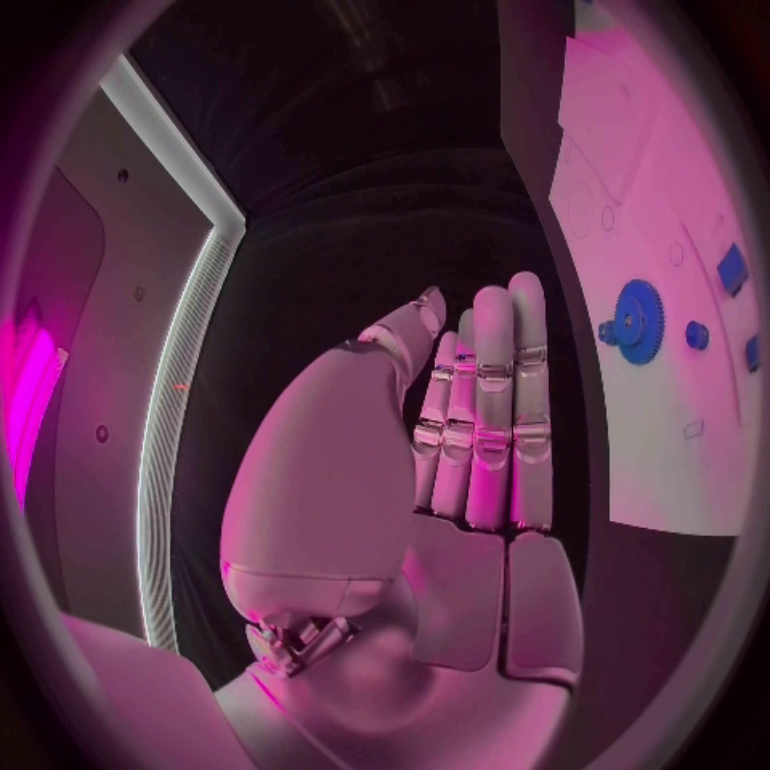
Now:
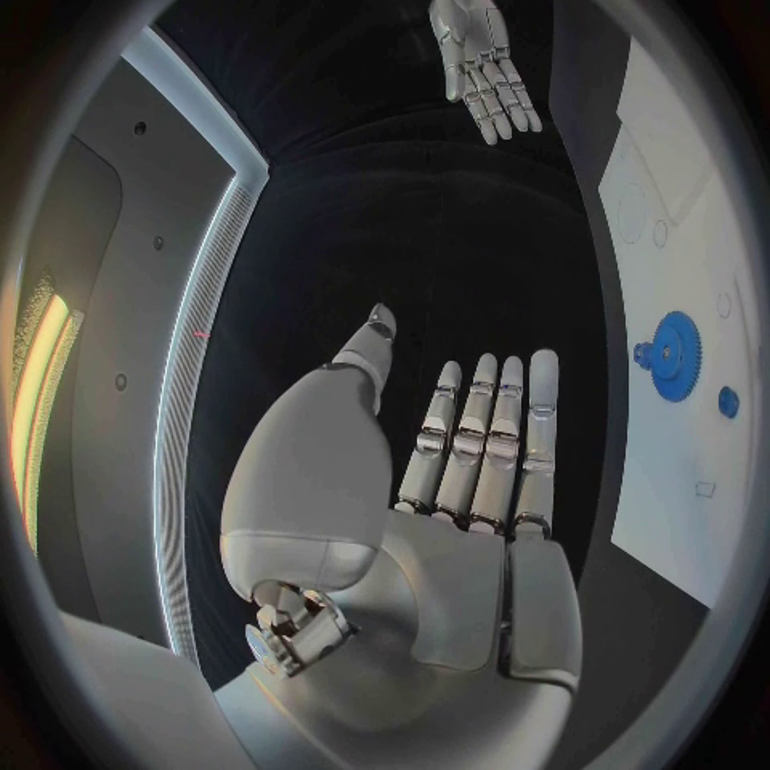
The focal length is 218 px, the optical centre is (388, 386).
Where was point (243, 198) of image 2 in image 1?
[220, 251]
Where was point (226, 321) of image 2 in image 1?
[207, 373]
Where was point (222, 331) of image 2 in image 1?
[202, 383]
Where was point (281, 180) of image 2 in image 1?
[258, 232]
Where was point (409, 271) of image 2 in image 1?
[383, 309]
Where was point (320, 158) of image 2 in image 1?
[294, 209]
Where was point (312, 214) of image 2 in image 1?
[287, 263]
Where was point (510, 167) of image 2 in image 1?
[471, 199]
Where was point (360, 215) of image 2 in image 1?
[333, 261]
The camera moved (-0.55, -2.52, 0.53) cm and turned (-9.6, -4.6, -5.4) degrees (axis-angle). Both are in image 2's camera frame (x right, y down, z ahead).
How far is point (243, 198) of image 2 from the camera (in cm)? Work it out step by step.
Same point in image 1: (220, 251)
Lens distortion: too large to triangulate
Depth ≈ 116.3 cm
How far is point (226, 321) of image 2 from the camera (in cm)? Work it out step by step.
Same point in image 1: (207, 373)
Lens distortion: too large to triangulate
Depth ≈ 103.9 cm
